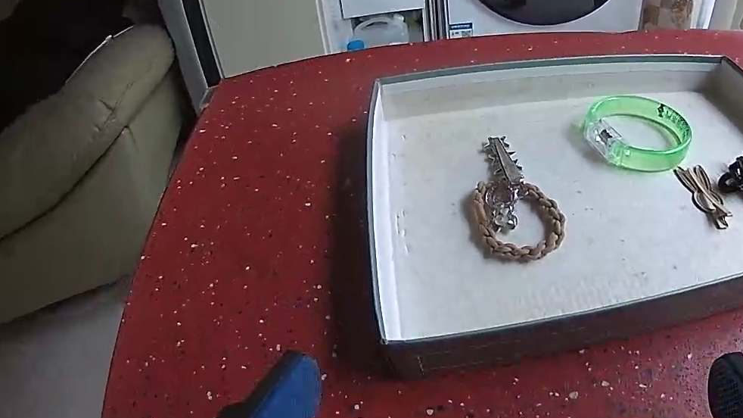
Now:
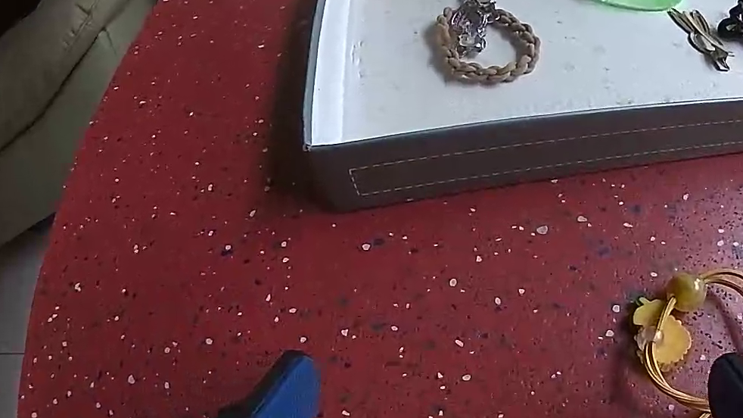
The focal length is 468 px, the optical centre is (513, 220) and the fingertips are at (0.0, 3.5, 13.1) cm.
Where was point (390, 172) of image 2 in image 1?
[449, 355]
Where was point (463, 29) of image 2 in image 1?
[496, 205]
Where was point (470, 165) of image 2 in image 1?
[513, 346]
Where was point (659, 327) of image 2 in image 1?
out of view
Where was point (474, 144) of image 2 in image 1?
[520, 337]
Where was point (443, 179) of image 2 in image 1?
[492, 357]
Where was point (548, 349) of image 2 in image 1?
out of view
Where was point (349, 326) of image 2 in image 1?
out of view
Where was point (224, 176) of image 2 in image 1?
[291, 338]
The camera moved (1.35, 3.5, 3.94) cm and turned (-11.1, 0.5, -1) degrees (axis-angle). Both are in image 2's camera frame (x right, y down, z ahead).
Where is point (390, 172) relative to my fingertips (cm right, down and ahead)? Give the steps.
Match in image 1: (449, 355)
Lens distortion: too large to triangulate
Estimated depth ≈ 15.3 cm
Right of the camera = (x − centre x) × depth ÷ focal length = (390 − 513) × 15.3 ÷ 468 = -4.0 cm
Down from the camera = (y − centre y) × depth ÷ focal length = (172 − 220) × 15.3 ÷ 468 = -1.6 cm
From the fingertips = (right, down, depth) − fingertips = (-4.0, -1.6, 15.3) − (0.0, 3.5, 13.1) = (-4.0, -5.1, 2.2) cm
Would the fingertips close on that exact spot? no
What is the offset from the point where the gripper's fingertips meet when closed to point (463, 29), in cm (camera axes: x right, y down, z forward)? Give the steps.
Match in image 1: (496, 205)
Lens distortion: too large to triangulate
Estimated depth ≈ 21.8 cm
Right of the camera ≈ -2.5 cm
Down from the camera ≈ -9.5 cm
From the fingertips = (right, down, depth) − fingertips = (-2.5, -9.5, 21.8) − (0.0, 3.5, 13.1) = (-2.5, -13.0, 8.7) cm
Would the fingertips close on that exact spot? no
